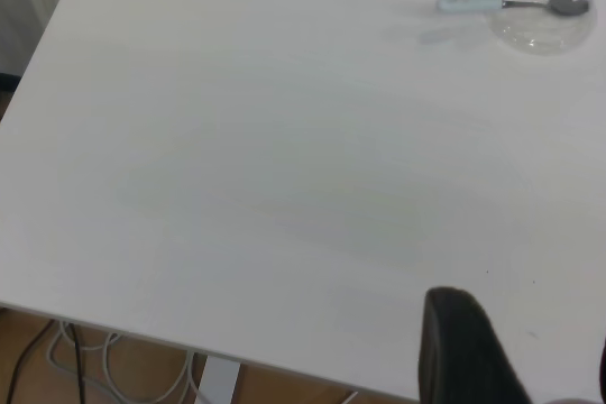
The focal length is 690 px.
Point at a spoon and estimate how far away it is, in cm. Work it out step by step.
Location: (570, 2)
Opposite edges: (437, 3), (589, 3)
Span in pixels = 589 - 437 = 152 px
Real span: about 12.6 cm
Depth = focal length * real span / span in pixels = 690 * 12.6 / 152 = 57.2 cm
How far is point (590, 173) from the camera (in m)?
0.514
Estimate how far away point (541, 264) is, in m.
0.486
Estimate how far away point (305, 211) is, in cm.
50.8
